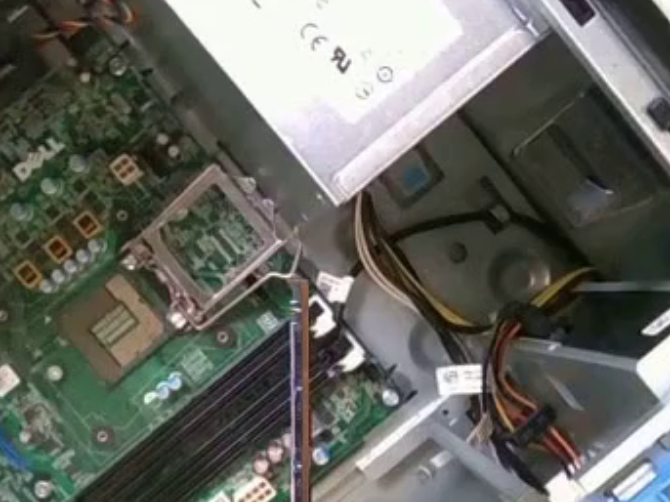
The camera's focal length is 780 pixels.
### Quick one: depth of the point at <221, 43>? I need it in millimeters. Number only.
228

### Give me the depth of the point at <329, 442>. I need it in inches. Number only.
14.5

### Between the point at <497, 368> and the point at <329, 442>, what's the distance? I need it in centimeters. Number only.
8.6

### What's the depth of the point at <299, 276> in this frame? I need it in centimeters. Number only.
37.2

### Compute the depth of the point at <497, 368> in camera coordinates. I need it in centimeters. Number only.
34.7

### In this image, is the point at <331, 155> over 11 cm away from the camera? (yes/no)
yes

